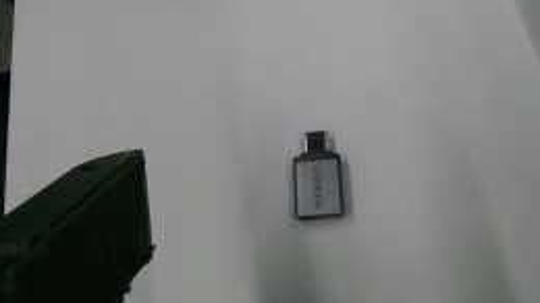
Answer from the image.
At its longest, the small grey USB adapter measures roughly 2.6 centimetres.
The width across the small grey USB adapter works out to 1.4 centimetres.
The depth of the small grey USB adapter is 13.4 centimetres.
